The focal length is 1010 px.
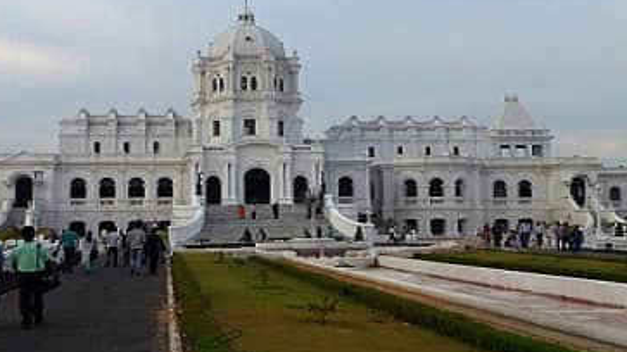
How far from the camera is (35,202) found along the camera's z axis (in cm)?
7921

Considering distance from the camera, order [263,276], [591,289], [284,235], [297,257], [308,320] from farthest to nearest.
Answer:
[284,235] → [297,257] → [263,276] → [591,289] → [308,320]

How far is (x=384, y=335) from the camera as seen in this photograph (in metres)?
15.4

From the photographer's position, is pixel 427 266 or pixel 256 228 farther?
pixel 256 228

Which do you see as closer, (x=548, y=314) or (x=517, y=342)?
(x=517, y=342)

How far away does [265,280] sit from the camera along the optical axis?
27.2m

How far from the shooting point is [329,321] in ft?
57.3

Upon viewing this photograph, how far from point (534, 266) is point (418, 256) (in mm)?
11999

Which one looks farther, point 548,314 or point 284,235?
point 284,235

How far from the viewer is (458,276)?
31944 mm

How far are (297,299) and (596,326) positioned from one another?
8502 millimetres

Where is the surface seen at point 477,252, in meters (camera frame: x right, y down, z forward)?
(6.42, 3.01, 40.05)

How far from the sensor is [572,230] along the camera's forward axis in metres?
48.8

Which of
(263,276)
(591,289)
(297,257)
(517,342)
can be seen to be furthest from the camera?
(297,257)

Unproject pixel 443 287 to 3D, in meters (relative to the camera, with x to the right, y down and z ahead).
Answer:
(3.50, 3.01, 27.66)

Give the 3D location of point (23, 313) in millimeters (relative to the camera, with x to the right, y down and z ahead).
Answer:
(-4966, 2350, 17284)

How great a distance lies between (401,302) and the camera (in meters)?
18.2

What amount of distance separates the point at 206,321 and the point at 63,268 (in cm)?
2235

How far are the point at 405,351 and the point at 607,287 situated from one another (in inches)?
381

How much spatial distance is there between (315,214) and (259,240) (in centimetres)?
796

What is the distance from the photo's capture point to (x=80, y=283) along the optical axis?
30.1 m

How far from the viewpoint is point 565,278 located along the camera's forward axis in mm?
23927

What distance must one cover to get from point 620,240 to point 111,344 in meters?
41.0
